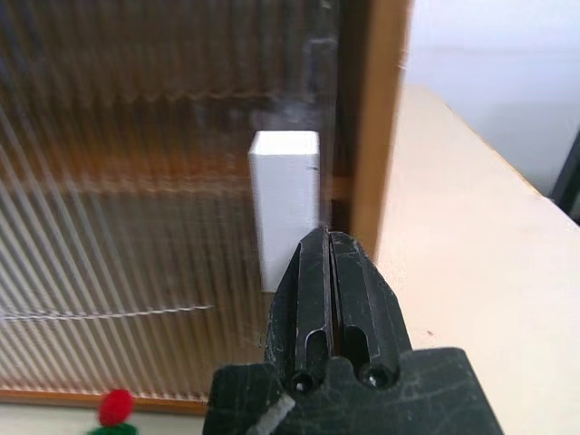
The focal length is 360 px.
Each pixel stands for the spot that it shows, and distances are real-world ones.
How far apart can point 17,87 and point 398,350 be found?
13.0 cm

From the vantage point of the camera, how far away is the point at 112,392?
190 millimetres

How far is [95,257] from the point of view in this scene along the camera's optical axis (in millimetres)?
137

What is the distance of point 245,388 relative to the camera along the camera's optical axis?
0.061 meters

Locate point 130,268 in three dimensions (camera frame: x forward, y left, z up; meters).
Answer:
(0.139, 0.062, -0.021)

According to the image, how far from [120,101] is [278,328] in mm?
81

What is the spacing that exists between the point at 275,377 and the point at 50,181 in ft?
0.350

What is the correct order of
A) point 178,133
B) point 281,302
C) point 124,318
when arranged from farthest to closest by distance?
point 124,318, point 178,133, point 281,302

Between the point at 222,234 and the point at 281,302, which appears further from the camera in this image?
the point at 222,234

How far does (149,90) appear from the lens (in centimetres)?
10.2

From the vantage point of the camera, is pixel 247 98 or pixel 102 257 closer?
pixel 247 98

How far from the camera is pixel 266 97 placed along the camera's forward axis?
0.100 metres

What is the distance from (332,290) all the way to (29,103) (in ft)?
0.345

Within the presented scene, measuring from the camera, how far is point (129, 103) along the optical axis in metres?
0.105

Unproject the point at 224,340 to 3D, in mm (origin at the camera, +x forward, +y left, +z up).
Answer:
(157, 28, -56)

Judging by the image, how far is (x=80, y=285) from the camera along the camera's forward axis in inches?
5.80

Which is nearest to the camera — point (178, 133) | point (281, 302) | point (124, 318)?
point (281, 302)

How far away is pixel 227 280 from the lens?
0.139 metres

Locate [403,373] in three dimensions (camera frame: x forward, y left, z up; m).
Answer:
(0.061, -0.020, -0.028)

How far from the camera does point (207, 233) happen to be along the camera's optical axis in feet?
0.421

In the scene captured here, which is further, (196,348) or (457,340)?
(457,340)

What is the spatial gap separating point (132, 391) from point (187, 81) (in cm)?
16.5

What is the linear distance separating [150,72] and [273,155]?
0.140 ft
